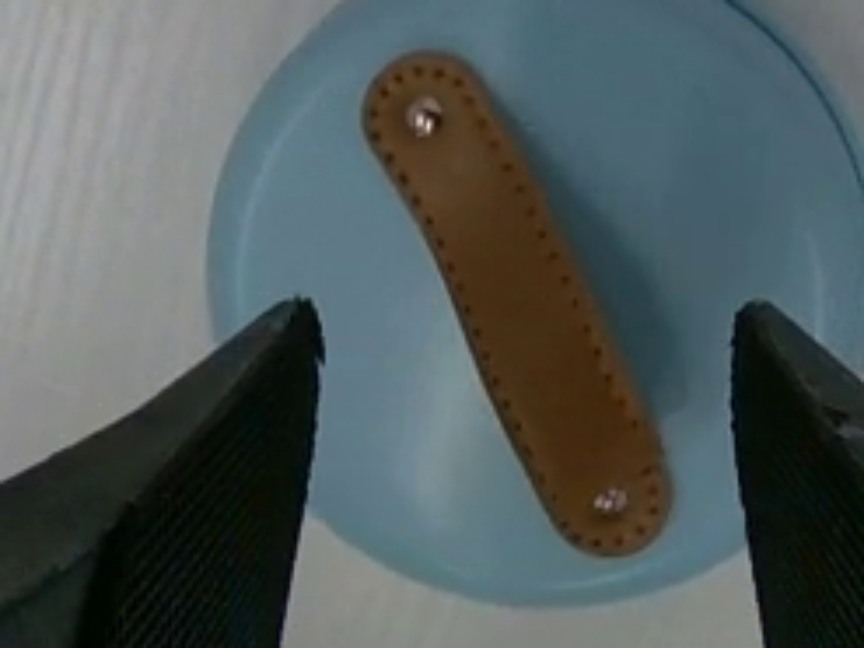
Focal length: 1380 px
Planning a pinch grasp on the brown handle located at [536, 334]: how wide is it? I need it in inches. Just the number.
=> 0.7
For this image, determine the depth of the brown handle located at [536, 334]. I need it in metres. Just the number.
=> 0.198
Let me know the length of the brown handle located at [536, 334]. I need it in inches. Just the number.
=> 3.3
